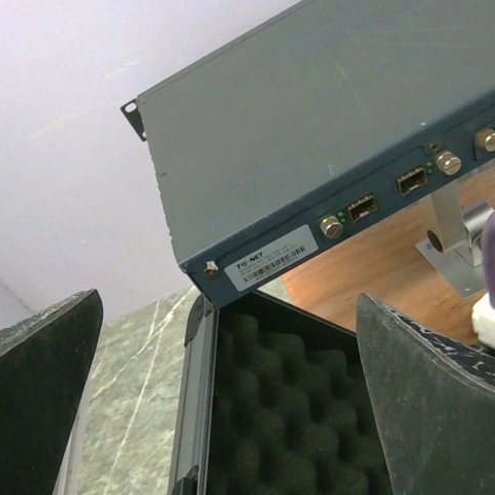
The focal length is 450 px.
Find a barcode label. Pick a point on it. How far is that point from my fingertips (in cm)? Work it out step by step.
Where the fingertips would meet: at (226, 302), depth ≈ 14.9 cm
Barcode label: at (259, 265), depth ≈ 24.0 cm
Forward = object depth - fingertip depth = 24.0 - 14.9 = 9.1 cm
Right of the fingertips ≈ 1.4 cm
Down from the fingertips ≈ -0.9 cm
Total distance = sqrt(forward^2 + right^2 + down^2) = sqrt(9.1^2 + 1.4^2 + (-0.9)^2) = 9.3 cm
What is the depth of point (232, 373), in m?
0.314
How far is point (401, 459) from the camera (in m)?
0.105
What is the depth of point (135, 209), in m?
0.606
